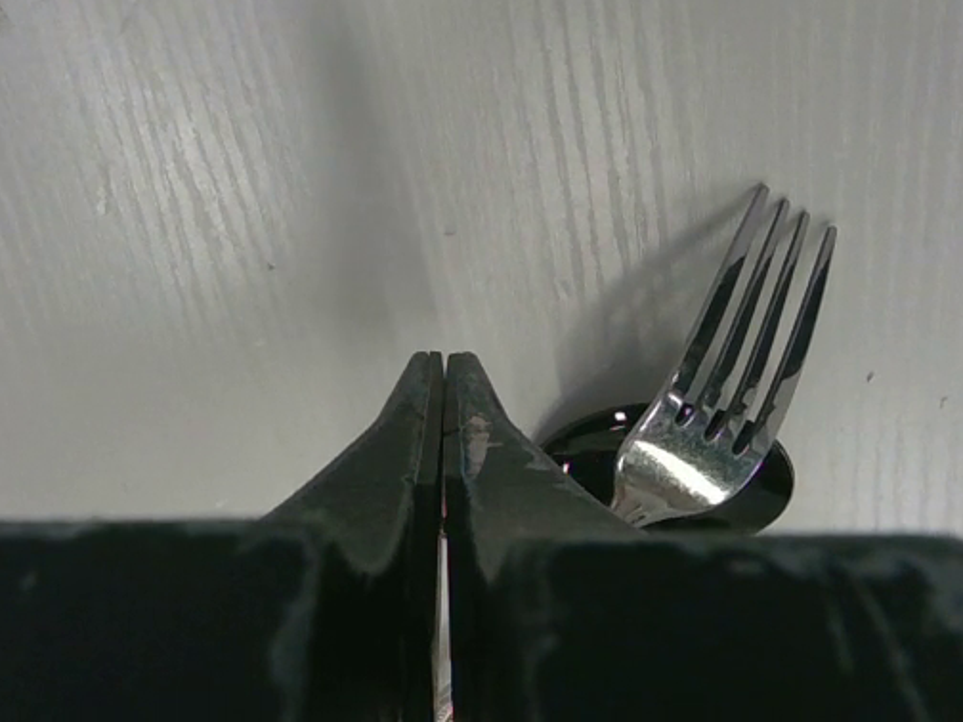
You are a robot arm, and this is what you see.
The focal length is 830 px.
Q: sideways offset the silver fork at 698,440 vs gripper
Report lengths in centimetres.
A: Right by 4.8 cm
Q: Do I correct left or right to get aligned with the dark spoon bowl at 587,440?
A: Right
